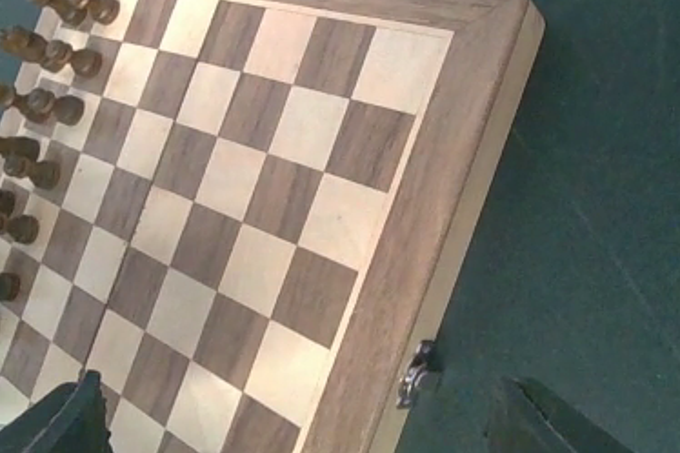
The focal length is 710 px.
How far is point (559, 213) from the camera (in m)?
0.249
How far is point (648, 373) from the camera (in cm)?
22.2
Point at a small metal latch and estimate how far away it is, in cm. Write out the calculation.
Position in the image: (422, 377)
Opposite edges: (406, 408), (434, 352)
Size in pixels = sqrt((434 - 406)^2 + (408 - 352)^2) = 63 px
Real size: about 2.2 cm
Depth = focal length * real size / size in pixels = 710 * 2.2 / 63 = 24.8 cm
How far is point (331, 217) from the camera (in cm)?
27.3
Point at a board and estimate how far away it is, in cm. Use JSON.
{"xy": [277, 159], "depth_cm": 29.4}
